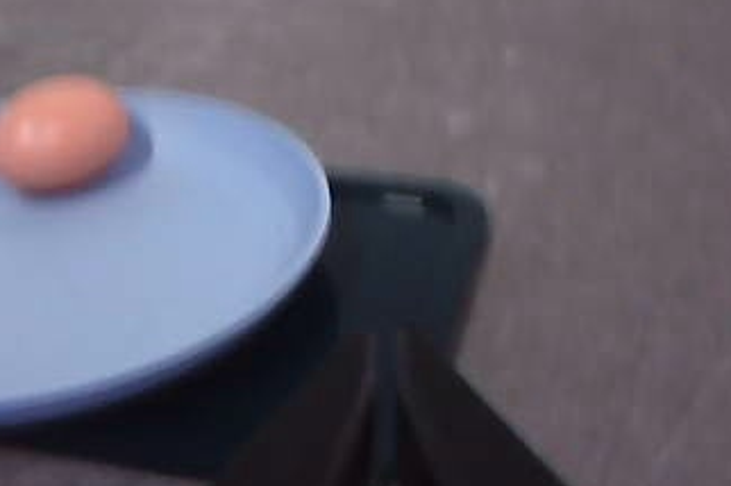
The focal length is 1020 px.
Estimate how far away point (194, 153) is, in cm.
43.1
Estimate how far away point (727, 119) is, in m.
0.484
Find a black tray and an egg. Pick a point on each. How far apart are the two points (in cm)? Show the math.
Black tray: at (402, 250), depth ≈ 38.5 cm
Egg: at (60, 128), depth ≈ 40.0 cm
Offset across the image ≈ 14.1 cm
Depth offset = 40.0 - 38.5 = 1.5 cm
Straight-line distance = √(offset across the image² + depth offset²) = √(14.1² + 1.5²) = 14.2 cm
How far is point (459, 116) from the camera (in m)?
0.491
